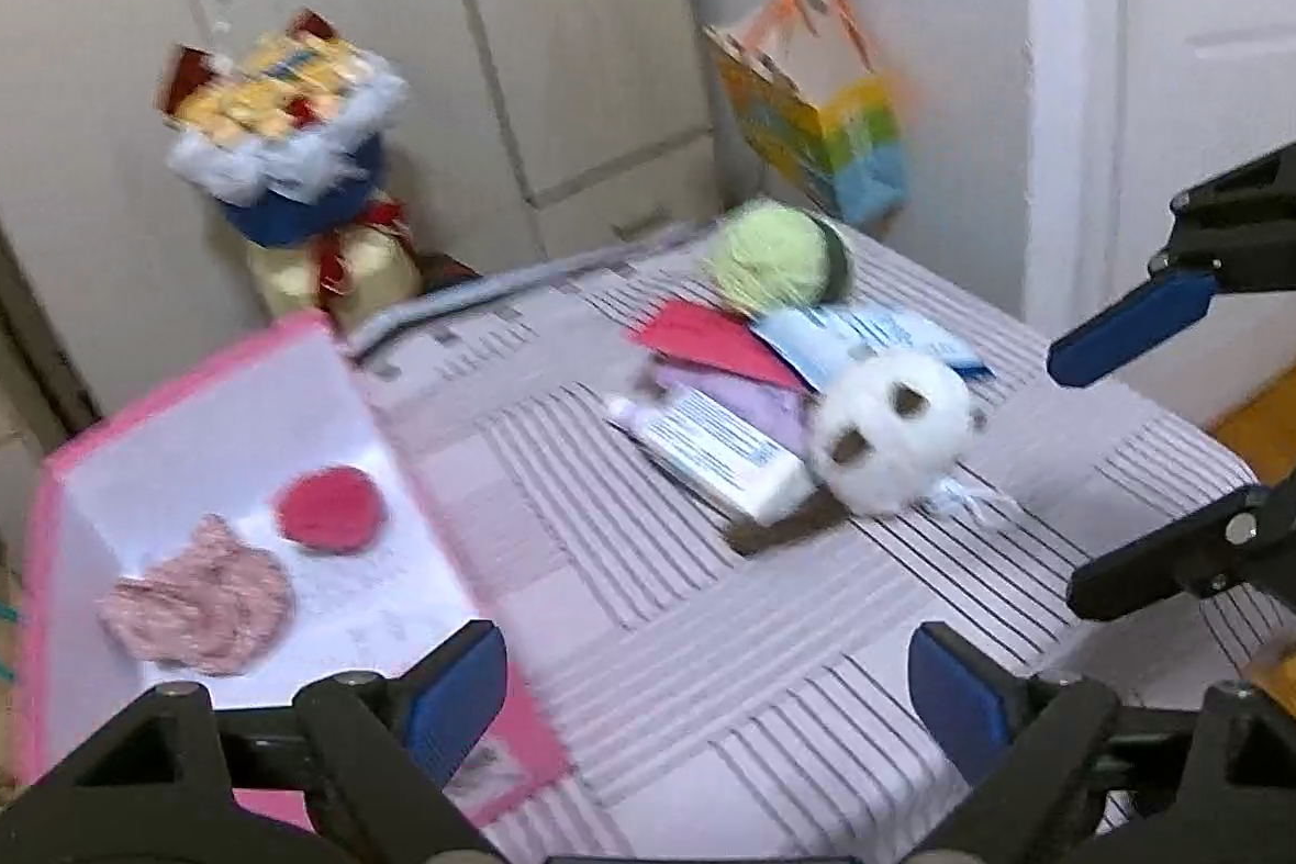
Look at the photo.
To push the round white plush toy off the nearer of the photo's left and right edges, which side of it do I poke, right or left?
left
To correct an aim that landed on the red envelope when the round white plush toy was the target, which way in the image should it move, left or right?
right
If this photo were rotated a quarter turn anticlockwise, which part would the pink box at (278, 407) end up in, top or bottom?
bottom
